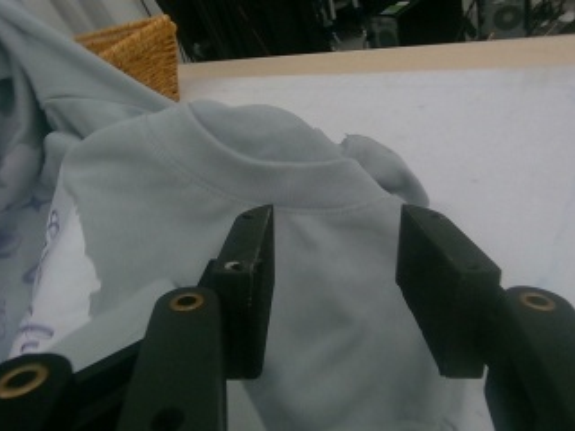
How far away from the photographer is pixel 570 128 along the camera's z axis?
0.679ft

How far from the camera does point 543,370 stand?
52mm

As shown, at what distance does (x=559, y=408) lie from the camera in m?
0.047

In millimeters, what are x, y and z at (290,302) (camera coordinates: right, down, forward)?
(1, 35, 159)

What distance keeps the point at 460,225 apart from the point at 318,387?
0.108 meters

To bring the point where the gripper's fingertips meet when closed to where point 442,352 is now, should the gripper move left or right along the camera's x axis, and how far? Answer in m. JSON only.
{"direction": "right", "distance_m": 0.019}

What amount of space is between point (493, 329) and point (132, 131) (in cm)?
17.7

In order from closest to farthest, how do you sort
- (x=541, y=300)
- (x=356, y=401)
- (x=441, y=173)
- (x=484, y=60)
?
(x=541, y=300) < (x=356, y=401) < (x=441, y=173) < (x=484, y=60)

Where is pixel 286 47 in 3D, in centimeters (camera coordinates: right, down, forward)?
(-0.2, -81.5, 188.8)

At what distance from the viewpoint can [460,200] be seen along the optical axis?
199 millimetres

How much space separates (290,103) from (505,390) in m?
0.324

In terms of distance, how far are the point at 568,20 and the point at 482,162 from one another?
177.5 cm

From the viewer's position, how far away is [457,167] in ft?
0.709

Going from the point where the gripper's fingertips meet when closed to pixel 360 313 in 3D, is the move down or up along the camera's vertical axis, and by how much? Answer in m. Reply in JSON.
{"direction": "down", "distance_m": 0.033}

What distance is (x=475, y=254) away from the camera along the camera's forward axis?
77 mm

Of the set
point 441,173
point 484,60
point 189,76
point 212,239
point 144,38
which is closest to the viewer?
point 212,239

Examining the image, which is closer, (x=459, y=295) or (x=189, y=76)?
(x=459, y=295)

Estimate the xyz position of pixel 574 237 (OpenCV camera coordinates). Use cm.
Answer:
(12.2, 1.0, 16.1)

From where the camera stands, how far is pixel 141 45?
1.312ft

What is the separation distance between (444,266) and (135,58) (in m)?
0.413

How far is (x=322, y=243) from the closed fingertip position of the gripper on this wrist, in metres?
0.060

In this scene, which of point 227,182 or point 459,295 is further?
point 227,182

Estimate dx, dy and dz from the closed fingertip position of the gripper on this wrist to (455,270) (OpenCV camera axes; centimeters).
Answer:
(1.9, 0.4, -3.9)

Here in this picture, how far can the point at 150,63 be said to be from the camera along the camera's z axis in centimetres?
42.0

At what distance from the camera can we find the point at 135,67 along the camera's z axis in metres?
0.408

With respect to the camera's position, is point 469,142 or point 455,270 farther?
point 469,142

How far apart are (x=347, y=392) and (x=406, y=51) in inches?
13.99
